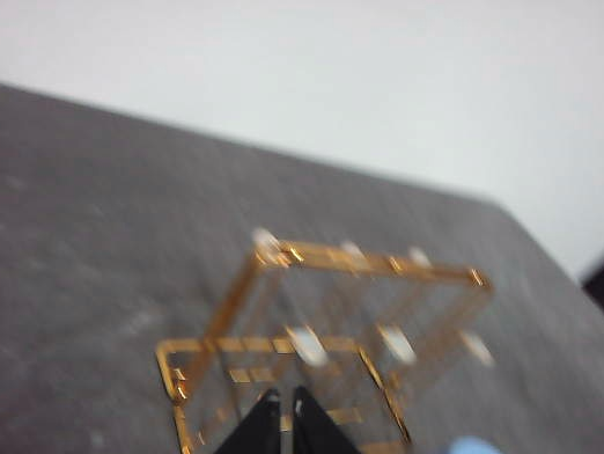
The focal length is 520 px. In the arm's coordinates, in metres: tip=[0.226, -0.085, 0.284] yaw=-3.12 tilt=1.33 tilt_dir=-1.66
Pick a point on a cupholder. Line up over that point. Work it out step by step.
Cupholder: pixel (255, 348)
Spot straight below the gripper: below the picture
Gap right in the picture ≈ 0.072 m
Gap up in the picture ≈ 0.291 m
Picture right, in the arm's axes = (cos(yaw), sin(yaw)) = (cos(-3.12), sin(-3.12)) = (-1.000, -0.022)
Picture up, in the arm's axes = (-sin(yaw), cos(yaw)) = (0.022, -1.000)
Move = gap right × picture right + gap up × picture up = 0.072 × (-1.000, -0.022) + 0.291 × (0.022, -1.000) = (-0.066, -0.293) m
New position = tip + move = (0.226, -0.085) + (-0.066, -0.293) = (0.160, -0.378) m
Distance to move = √((-0.066)² + (-0.293)²) = 0.300 m
Lined up before the move (within 0.02 m)? 0.300 ≥ 0.02, so no
